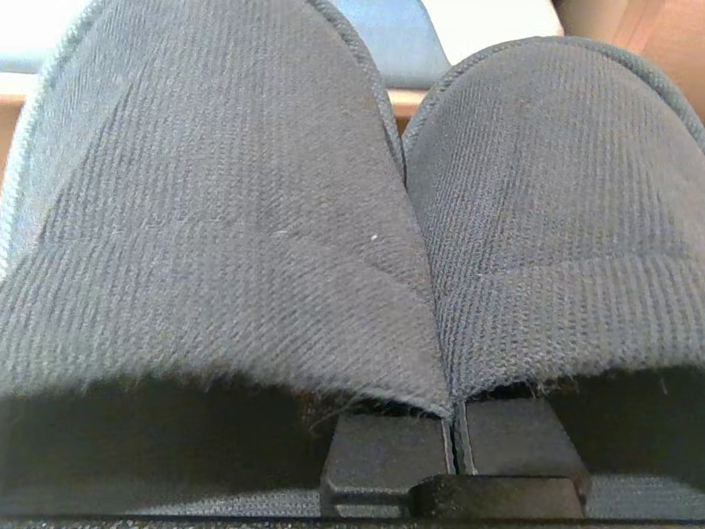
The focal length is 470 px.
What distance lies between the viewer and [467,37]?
0.475m

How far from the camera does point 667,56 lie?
3.263ft

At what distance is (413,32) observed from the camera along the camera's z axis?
49.9cm

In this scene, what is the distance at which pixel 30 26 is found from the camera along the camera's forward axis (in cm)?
52.6
